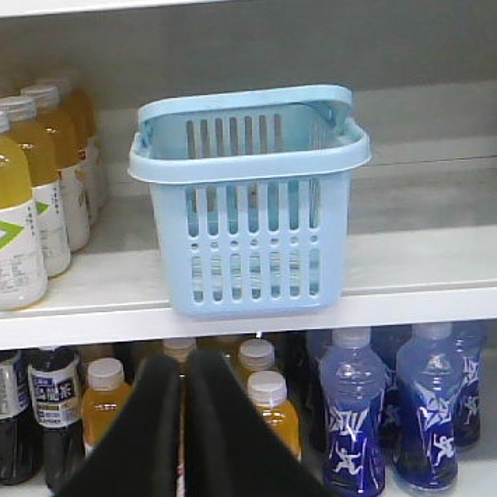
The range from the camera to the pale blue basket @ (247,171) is 53.7 centimeters.
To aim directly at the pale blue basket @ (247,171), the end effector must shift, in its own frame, down.
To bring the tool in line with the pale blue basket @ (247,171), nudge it right.
